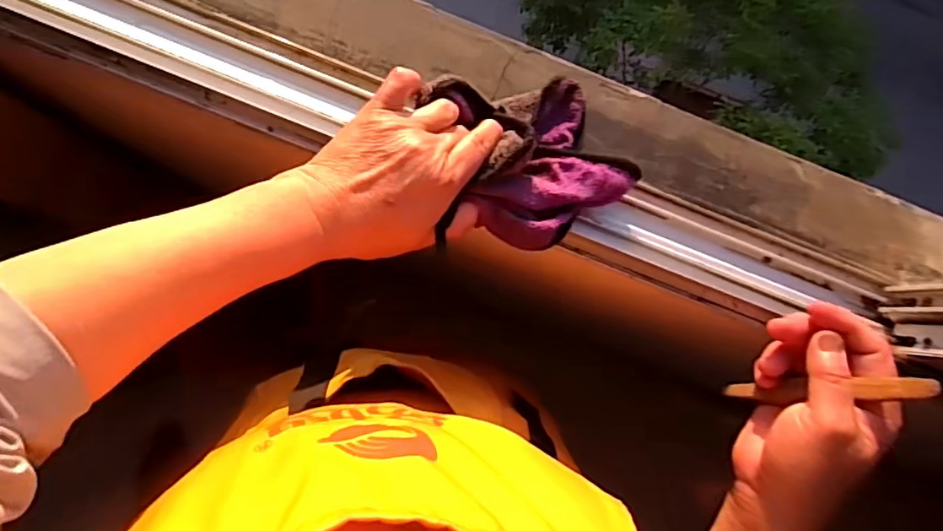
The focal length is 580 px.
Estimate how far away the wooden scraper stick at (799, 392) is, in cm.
38.0
